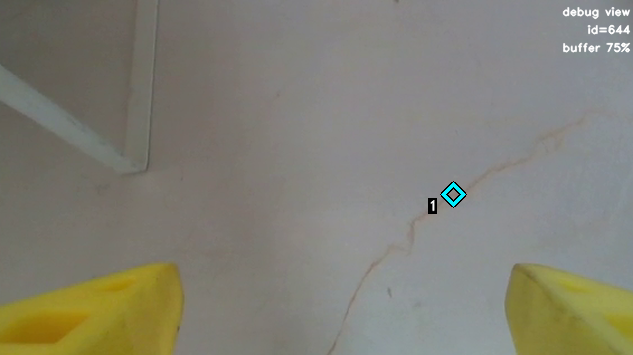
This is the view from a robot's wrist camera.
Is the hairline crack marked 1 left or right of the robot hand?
right
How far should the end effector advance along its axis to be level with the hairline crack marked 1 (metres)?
0.09 meters
